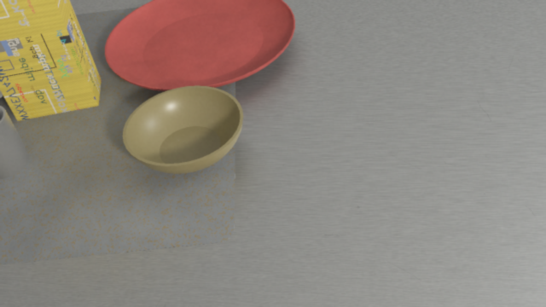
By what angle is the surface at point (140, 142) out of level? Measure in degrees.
Roughly 52 degrees.
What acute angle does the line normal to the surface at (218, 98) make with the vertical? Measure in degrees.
Roughly 69 degrees.
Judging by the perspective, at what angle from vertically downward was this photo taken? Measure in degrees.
Roughly 46 degrees.
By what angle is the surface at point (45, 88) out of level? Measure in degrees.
Roughly 90 degrees.
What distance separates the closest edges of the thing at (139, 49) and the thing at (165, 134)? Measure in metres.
Roughly 0.017 m.
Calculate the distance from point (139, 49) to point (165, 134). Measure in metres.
Roughly 0.179 m.
